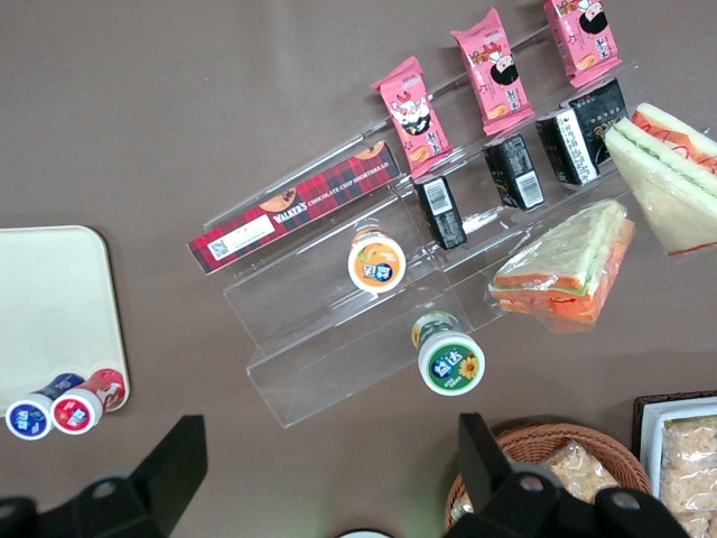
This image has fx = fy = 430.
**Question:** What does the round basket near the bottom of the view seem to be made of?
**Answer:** Woven wicker

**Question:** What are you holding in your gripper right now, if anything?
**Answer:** Nothing

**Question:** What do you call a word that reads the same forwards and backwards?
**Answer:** A palindrome

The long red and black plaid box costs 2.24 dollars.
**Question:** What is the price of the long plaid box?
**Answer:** 2.24 dollars

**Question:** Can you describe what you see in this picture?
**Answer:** Packaged snacks, small bottles and wrapped sandwiches sit on and around a clear tiered stand on a grey-brown surface, with a pale tray to the left, a wicker basket at the bottom right and dark gripper parts along the bottom edge.

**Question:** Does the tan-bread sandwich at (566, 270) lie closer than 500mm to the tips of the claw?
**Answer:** Yes

